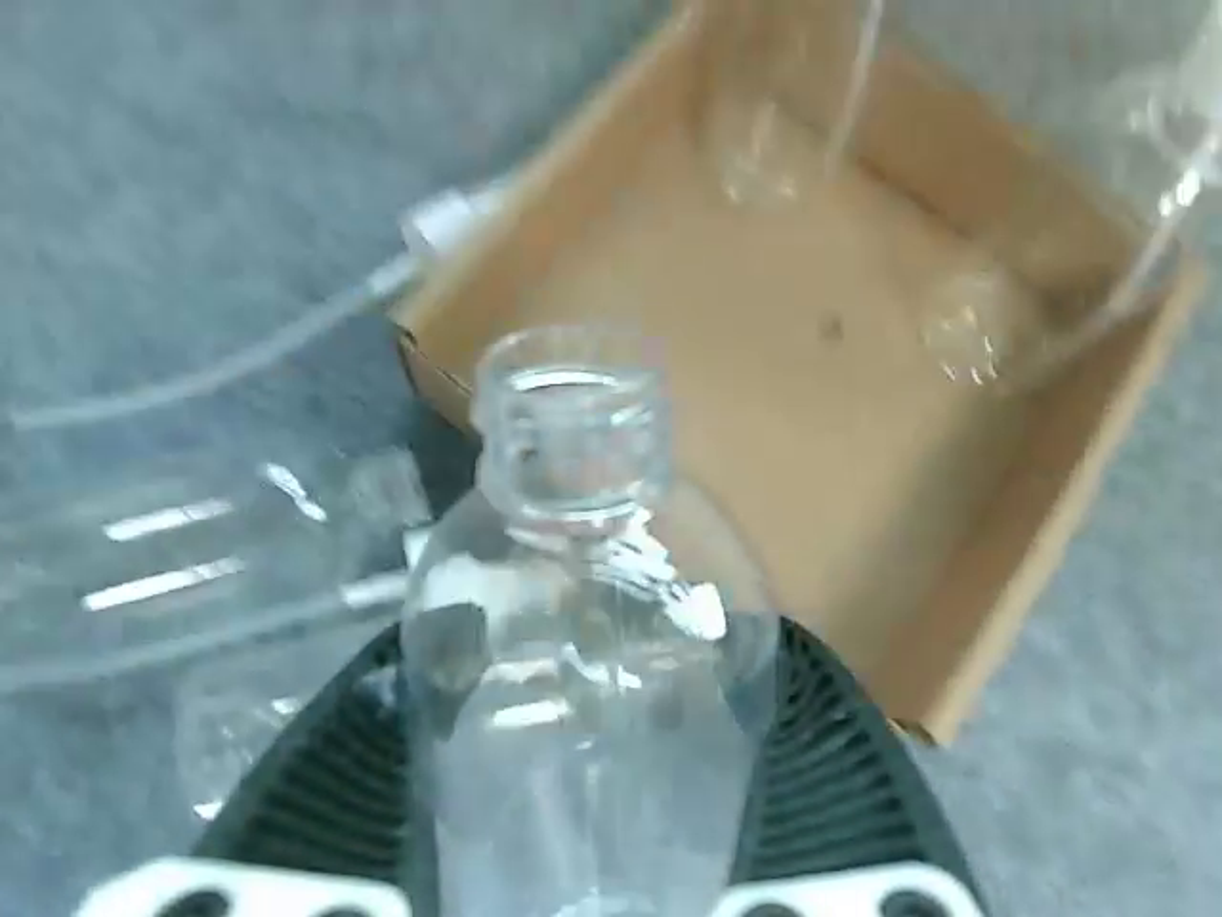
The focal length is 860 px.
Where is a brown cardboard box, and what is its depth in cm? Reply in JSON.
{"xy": [909, 505], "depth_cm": 24.0}
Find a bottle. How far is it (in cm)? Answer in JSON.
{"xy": [1138, 142], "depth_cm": 17.6}
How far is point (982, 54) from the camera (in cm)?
29.1
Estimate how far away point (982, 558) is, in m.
0.219
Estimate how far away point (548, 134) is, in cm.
26.3
